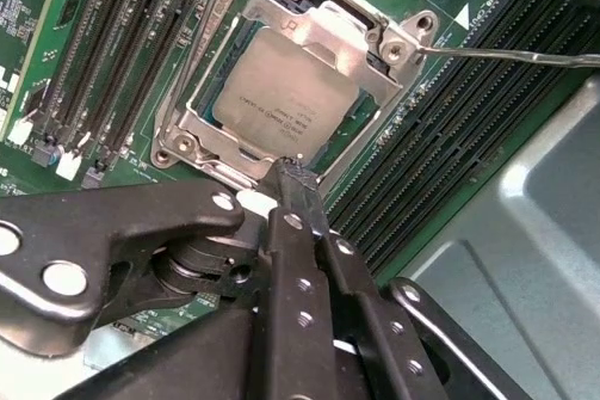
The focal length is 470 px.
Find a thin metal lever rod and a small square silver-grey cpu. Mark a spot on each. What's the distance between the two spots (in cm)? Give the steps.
Thin metal lever rod: at (515, 54), depth ~ 12.1 cm
Small square silver-grey cpu: at (283, 91), depth ~ 16.8 cm
Offset across the image ~ 5.7 cm
Depth offset = 16.8 - 12.1 = 4.7 cm
Distance = sqrt(offset across the image**2 + depth offset**2) = sqrt(5.7**2 + 4.7**2) = 7.4 cm
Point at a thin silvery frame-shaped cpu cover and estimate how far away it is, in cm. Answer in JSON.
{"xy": [206, 60], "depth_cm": 17.2}
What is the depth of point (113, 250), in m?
0.085
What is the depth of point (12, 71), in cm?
17.6
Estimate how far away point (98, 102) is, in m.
0.176
